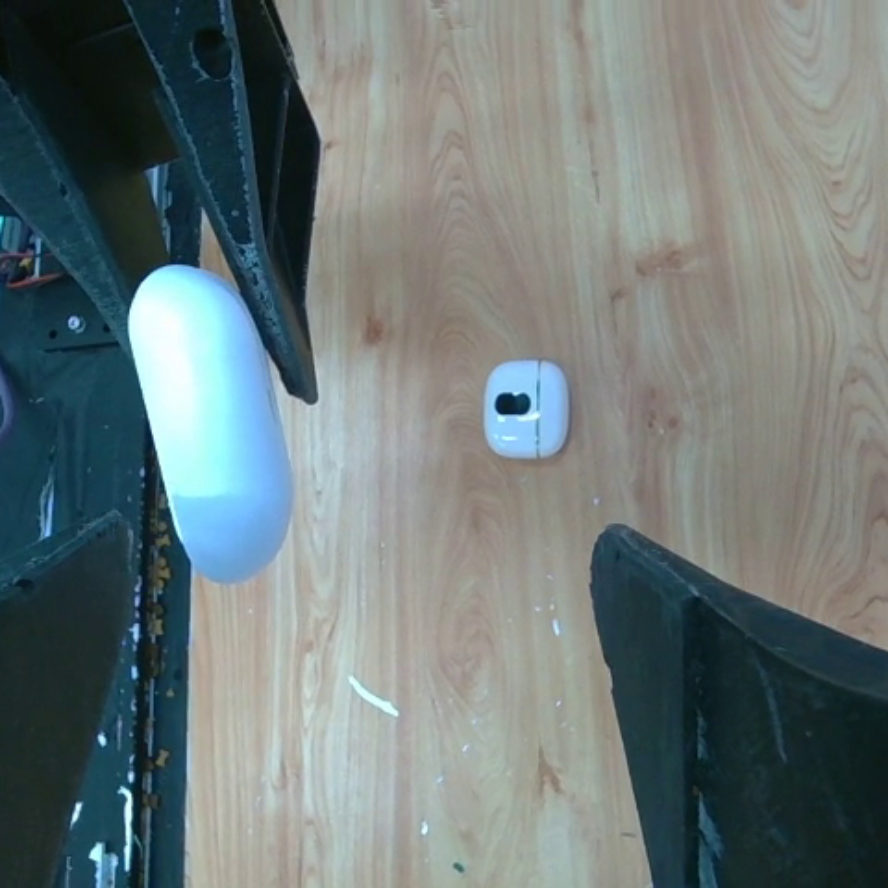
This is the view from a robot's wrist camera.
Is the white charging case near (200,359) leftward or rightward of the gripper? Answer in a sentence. To grasp the white charging case near (200,359), the jaws have to slide left.
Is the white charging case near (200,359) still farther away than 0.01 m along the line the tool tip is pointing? yes
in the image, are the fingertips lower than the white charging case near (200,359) Yes.
